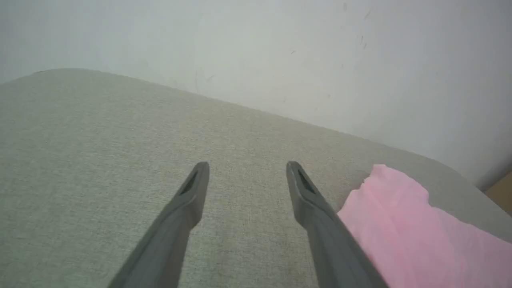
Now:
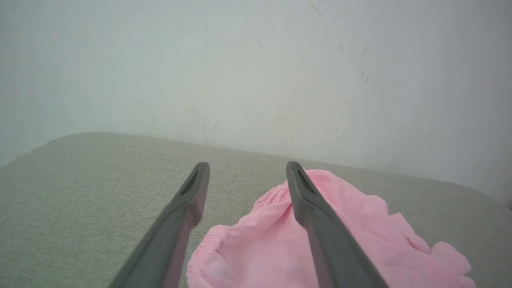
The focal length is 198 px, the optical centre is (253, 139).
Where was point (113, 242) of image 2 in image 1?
[109, 158]
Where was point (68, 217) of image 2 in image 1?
[62, 135]
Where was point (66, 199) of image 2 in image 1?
[59, 121]
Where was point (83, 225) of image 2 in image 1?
[78, 142]
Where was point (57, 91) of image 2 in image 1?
[41, 23]
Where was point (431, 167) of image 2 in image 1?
[410, 141]
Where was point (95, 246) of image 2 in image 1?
[91, 160]
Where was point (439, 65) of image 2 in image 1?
[436, 40]
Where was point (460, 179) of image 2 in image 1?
[434, 156]
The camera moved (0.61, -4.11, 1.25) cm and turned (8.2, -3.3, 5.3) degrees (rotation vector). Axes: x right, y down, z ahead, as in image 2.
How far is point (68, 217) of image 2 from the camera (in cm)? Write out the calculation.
Match in image 1: (62, 135)
Lens distortion: too large to triangulate
Depth ≈ 21.3 cm
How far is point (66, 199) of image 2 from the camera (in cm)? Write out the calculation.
Match in image 1: (59, 121)
Lens distortion: too large to triangulate
Depth ≈ 23.7 cm
